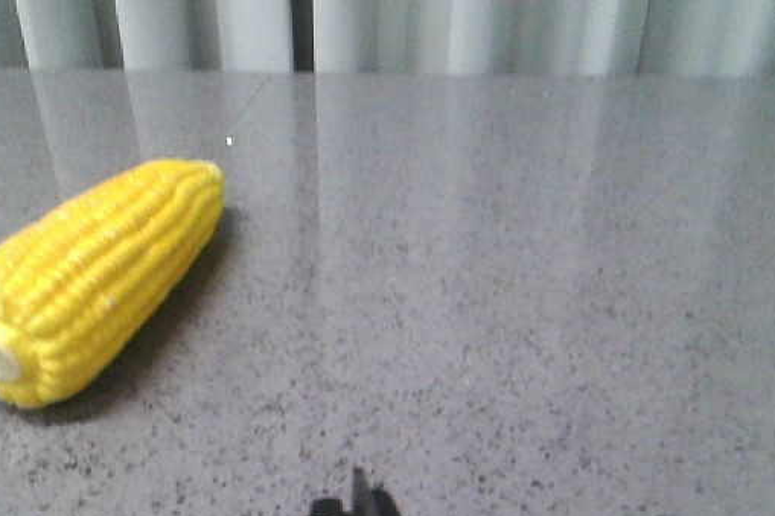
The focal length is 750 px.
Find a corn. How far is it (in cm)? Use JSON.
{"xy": [37, 318], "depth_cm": 22.2}
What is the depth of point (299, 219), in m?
0.380
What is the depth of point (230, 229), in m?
0.372
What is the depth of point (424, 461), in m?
0.222
